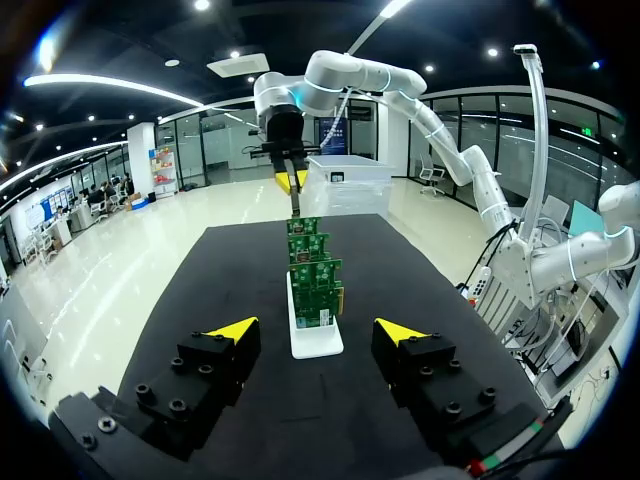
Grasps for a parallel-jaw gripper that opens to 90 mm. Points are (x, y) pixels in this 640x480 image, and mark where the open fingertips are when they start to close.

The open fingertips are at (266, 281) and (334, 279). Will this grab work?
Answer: No

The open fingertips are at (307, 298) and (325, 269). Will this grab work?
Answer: Yes

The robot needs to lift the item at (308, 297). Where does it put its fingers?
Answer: [[286, 283], [346, 280]]

